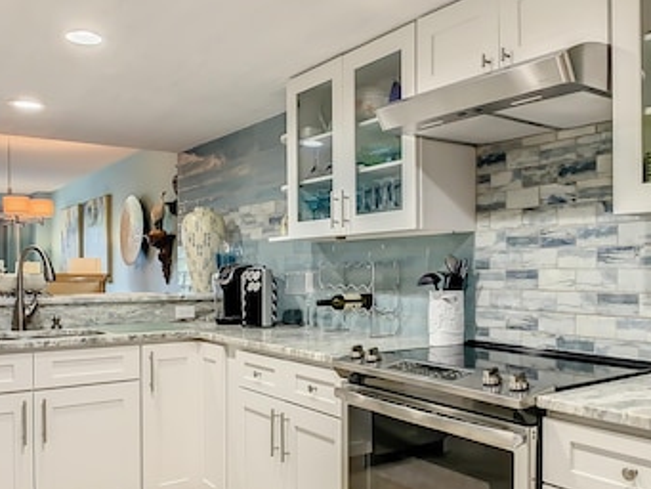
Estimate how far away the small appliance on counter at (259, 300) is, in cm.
364.1
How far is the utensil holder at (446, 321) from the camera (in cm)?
257.4
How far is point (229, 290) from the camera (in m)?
3.80
